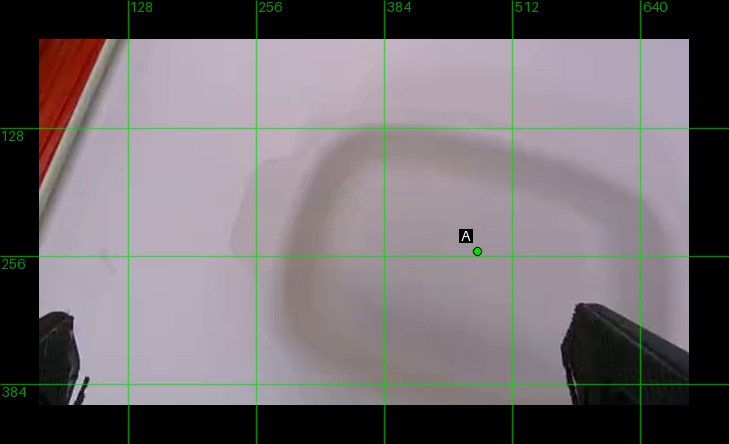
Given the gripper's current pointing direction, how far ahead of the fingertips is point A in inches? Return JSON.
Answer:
{"estimate_in": 6.4}
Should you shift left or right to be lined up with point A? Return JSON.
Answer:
{"estimate": "right"}
